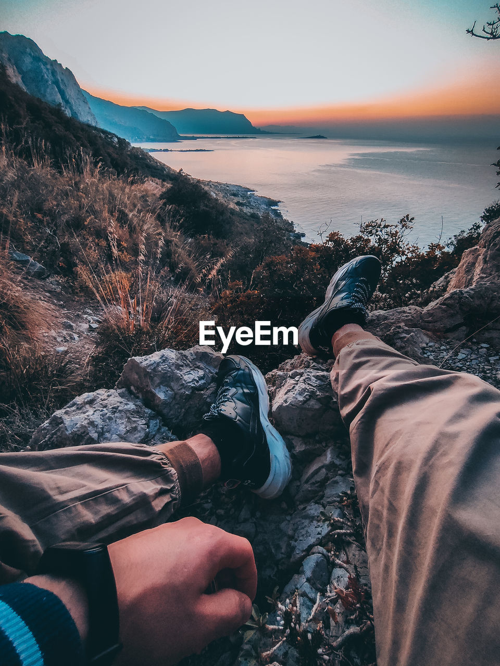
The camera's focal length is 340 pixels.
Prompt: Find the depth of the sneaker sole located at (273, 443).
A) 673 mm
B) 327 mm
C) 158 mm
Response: A

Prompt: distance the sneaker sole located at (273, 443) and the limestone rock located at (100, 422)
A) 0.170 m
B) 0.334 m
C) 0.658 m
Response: B

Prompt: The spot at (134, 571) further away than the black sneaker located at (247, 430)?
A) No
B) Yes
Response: A

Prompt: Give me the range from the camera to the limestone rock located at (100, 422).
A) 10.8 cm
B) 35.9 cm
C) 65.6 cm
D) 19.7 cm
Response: C

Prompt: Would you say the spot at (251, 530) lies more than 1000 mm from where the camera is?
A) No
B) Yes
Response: A

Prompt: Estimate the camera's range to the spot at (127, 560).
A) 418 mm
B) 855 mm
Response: A

